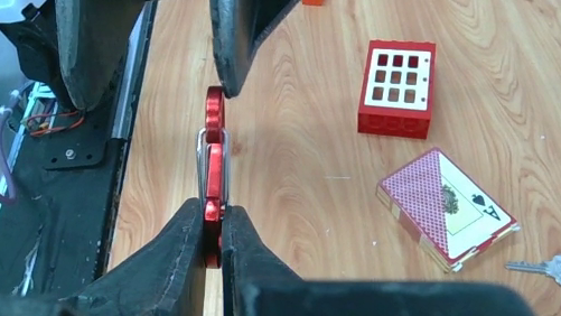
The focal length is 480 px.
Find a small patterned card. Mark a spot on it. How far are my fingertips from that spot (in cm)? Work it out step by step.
Where the fingertips would meet: at (215, 212), depth ~ 14.9 cm
Small patterned card: at (448, 213), depth ~ 38.3 cm
Ahead = object depth - fingertip depth = 38.3 - 14.9 = 23.4 cm
Right of the fingertips ~ 17.7 cm
Down from the fingertips ~ 2.9 cm
Distance = sqrt(ahead**2 + right**2 + down**2) = sqrt(23.4**2 + 17.7**2 + 2.9**2) = 29.5 cm
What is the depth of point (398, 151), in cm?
44.8
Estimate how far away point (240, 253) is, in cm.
9.9
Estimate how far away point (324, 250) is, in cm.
40.8
